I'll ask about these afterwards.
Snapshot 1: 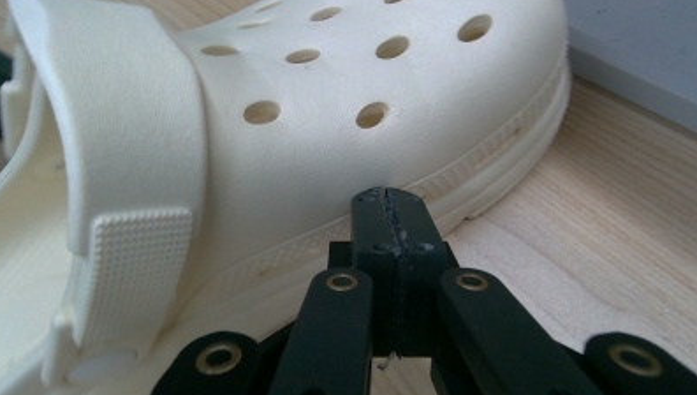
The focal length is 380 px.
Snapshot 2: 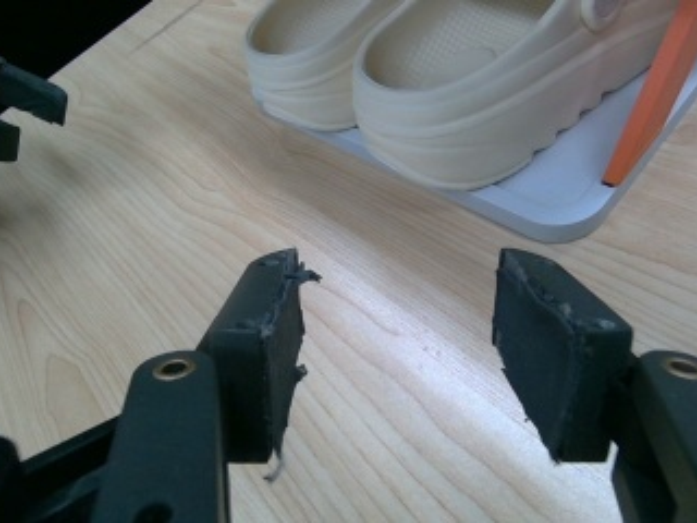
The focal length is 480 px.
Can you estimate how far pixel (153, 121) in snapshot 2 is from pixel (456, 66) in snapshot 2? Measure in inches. roughly 9.6 inches
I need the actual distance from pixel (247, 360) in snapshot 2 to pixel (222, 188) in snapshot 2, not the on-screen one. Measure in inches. roughly 9.3 inches
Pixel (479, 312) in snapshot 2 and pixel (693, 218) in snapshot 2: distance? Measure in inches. roughly 3.7 inches
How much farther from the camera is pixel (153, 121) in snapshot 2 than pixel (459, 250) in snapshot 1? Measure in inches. 8.8 inches
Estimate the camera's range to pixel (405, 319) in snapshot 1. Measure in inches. roughly 3.1 inches
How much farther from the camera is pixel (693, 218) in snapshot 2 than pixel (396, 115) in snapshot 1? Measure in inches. 3.6 inches
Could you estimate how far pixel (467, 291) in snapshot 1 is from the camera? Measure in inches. roughly 2.7 inches
